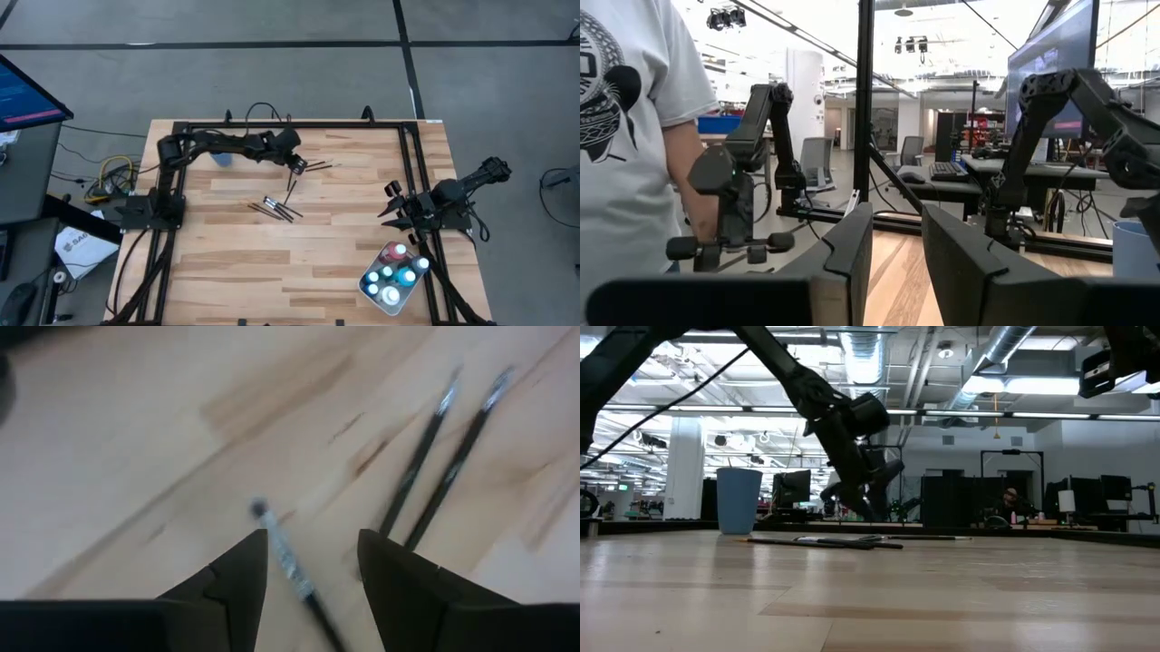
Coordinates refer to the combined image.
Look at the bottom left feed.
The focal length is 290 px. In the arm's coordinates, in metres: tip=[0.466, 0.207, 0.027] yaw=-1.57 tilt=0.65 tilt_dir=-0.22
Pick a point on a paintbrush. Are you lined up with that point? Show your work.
Paintbrush: at (289, 563)
Going straight down, the gripper lands at: (303, 550)
Error right in the picture ≈ -0.006 m
Error up in the picture ≈ -0.006 m
Picture right, in the arm's axes = (cos(yaw), sin(yaw)) = (cos(-1.57), sin(-1.57)) = (0.001, -1.000)
Picture up, in the arm's axes = (-sin(yaw), cos(yaw)) = (1.000, 0.001)
Move = error right * picture right + error up * picture up = -0.006 * (0.001, -1.000) + (-0.006) * (1.000, 0.001) = (-0.006, 0.006) m
Goal = tip + move = (0.466, 0.207) + (-0.006, 0.006) = (0.460, 0.213) m
Distance to move = sqrt((-0.006)^2 + 0.006^2) = 0.008 m
Lined up (within 0.02 m)? 0.008 < 0.02, so yes
